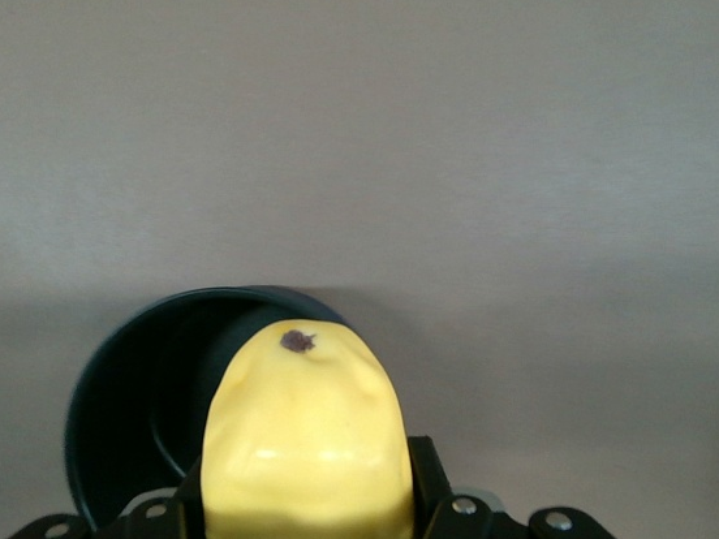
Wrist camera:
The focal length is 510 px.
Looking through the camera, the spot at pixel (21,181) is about 13.3 inches away.
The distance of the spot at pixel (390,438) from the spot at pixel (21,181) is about 13.5 inches.
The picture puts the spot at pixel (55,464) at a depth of 13.7 inches.
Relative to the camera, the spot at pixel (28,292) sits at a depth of 13.5 inches.
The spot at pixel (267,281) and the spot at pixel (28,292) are 6.6 inches apart.
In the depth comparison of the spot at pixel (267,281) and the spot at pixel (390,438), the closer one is the spot at pixel (390,438).
